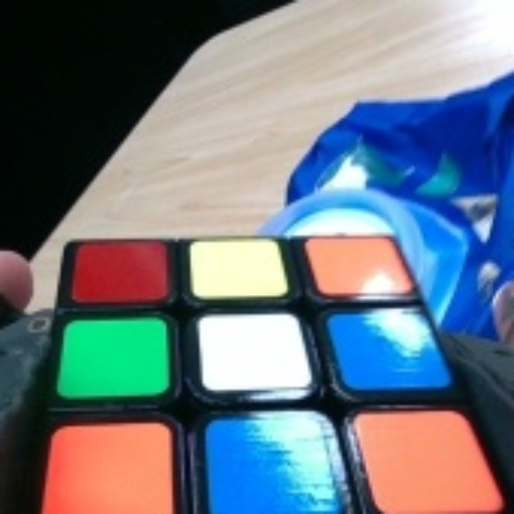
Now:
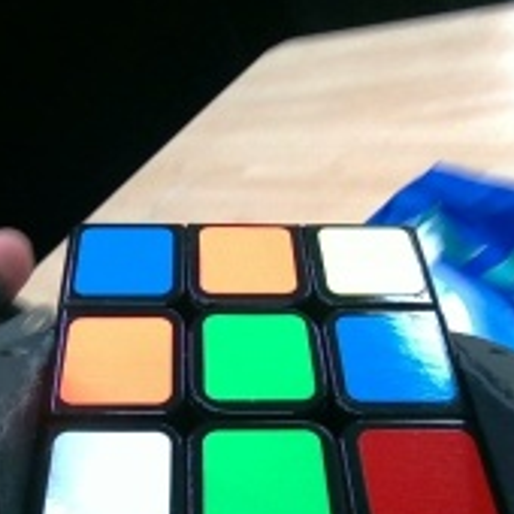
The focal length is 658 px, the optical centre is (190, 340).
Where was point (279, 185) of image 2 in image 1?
[221, 164]
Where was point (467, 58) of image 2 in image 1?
[382, 6]
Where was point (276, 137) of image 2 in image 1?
[214, 122]
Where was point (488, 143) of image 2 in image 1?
[410, 75]
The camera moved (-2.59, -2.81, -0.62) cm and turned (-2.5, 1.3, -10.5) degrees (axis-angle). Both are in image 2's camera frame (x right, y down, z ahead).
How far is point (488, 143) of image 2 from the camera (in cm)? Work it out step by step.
In image 1: (410, 75)
Lens distortion: small
Without the rotation = (410, 75) rotated by (2.5, -1.3, 10.5) degrees = (445, 87)
Parallax in y = 87 − 143 = -56 px
Pixels from centre = 87 − 340 = -253 px
Depth = (focal length × move down − pixels from centre × move ahead) / parallax = (658 × (-2.81) − (-253) × (-0.62)) / (-56) = (-1848.98 − 156.86) / (-56) = -2005.84 / (-56) = 35.8 cm
